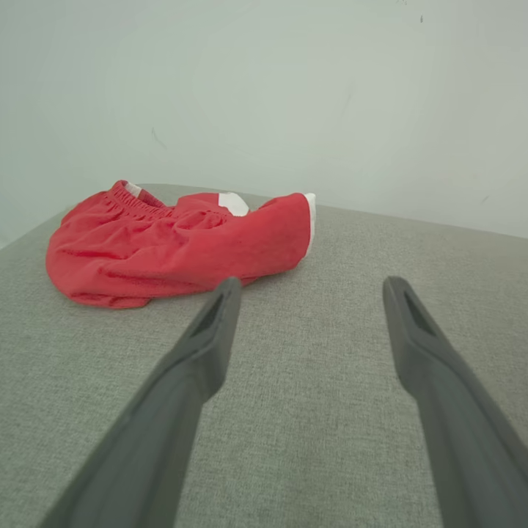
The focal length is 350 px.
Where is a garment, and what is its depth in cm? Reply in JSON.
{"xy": [136, 251], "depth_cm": 26.5}
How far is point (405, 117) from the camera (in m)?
0.574
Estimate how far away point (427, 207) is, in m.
0.646
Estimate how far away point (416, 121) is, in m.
0.576
